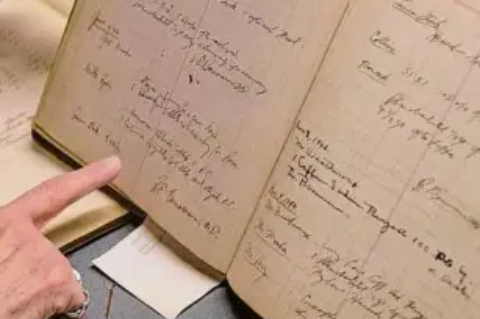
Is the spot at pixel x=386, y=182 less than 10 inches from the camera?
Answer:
No.
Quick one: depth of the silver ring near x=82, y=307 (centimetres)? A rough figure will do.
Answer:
75
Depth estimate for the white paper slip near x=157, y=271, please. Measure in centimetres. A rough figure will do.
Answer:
78
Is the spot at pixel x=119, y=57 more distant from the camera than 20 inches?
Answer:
Yes.
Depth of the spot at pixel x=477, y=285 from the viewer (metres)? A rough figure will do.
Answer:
0.69
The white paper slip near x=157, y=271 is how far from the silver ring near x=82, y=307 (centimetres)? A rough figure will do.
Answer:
5
